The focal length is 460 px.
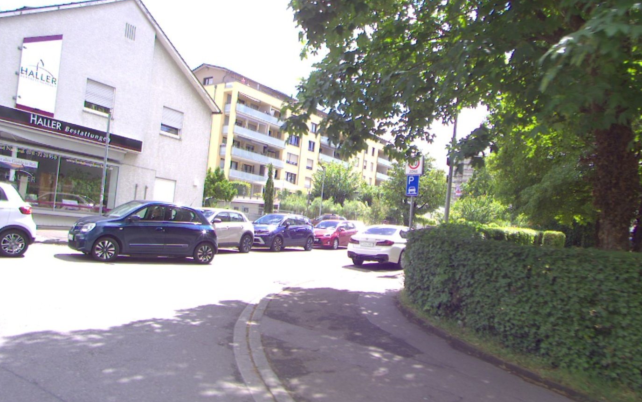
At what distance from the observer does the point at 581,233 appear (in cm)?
2557

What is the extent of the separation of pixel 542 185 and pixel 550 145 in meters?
2.35

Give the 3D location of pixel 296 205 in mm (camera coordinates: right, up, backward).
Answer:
(-2611, -524, -49577)

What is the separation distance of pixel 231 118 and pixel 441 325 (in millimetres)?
56063

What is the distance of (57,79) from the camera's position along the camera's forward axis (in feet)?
57.0

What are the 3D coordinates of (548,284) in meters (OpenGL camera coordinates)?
(2.50, -0.88, -4.97)

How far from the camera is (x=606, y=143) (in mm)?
7098

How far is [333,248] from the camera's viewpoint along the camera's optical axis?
2313 centimetres

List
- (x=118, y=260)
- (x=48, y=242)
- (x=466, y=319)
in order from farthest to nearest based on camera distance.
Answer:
(x=48, y=242)
(x=118, y=260)
(x=466, y=319)

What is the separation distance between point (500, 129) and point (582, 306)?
78.0 inches

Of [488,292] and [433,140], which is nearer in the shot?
[488,292]

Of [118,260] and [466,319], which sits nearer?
[466,319]

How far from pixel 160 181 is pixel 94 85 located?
4.87 metres

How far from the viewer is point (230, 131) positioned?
196ft

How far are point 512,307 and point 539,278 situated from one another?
49 cm

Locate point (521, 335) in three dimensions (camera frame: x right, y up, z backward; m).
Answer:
(2.35, -1.51, -5.25)

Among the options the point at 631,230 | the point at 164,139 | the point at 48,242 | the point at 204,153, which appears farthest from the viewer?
the point at 204,153

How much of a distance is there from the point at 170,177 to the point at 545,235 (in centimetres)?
1889

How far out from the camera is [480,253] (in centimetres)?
590

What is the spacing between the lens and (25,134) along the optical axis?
16557 mm

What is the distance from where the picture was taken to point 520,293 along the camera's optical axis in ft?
17.2

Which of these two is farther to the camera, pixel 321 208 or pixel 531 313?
pixel 321 208

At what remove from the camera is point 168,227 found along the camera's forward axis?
467 inches
